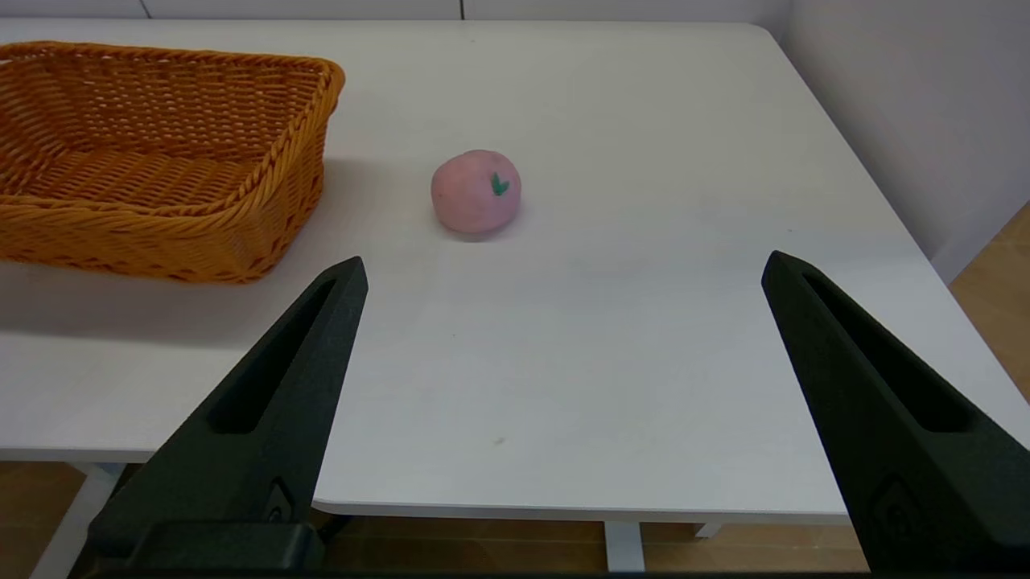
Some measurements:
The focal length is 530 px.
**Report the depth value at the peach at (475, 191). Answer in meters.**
0.337

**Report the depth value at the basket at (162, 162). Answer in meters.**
0.412

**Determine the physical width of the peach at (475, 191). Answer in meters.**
0.062

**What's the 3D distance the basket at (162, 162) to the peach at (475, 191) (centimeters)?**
27.1

